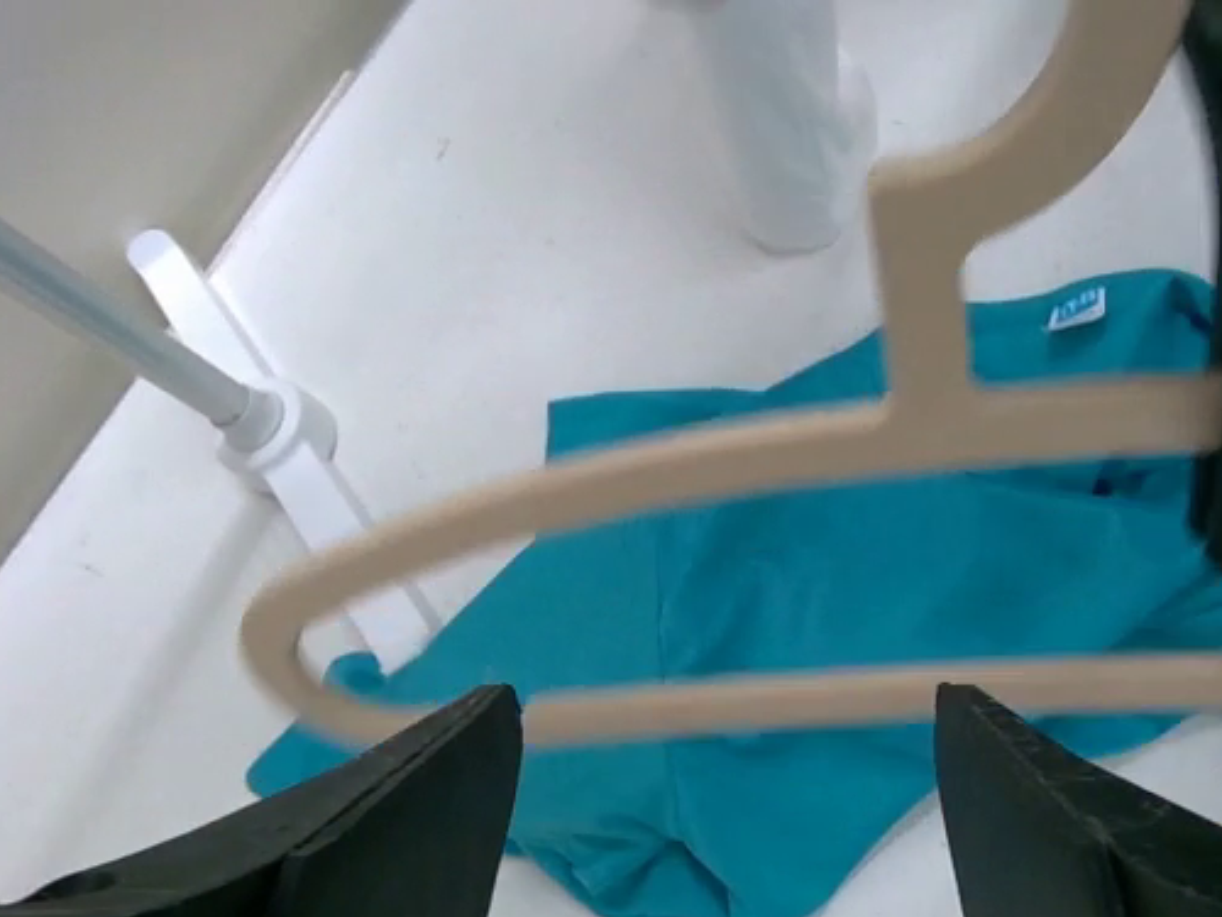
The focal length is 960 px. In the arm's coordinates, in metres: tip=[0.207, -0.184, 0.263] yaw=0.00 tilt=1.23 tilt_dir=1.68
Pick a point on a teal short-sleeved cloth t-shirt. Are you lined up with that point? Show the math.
Teal short-sleeved cloth t-shirt: at (947, 566)
Spot straight below the gripper: (939, 834)
Gap right in the picture ≈ 0.015 m
Gap up in the picture ≈ 0.095 m
Picture right, in the arm's axes = (cos(yaw), sin(yaw)) = (cos(0.00), sin(0.00)) = (1.000, 0.000)
Picture up, in the arm's axes = (-sin(yaw), cos(yaw)) = (0.000, 1.000)
Move = gap right × picture right + gap up × picture up = 0.015 × (1.000, 0.000) + 0.095 × (0.000, 1.000) = (0.015, 0.095) m
Goal = tip + move = (0.207, -0.184) + (0.015, 0.095) = (0.222, -0.089) m
Distance to move = √(0.015² + 0.095²) = 0.096 m
Lined up (within 0.02 m)? 0.096 ≥ 0.02, so no
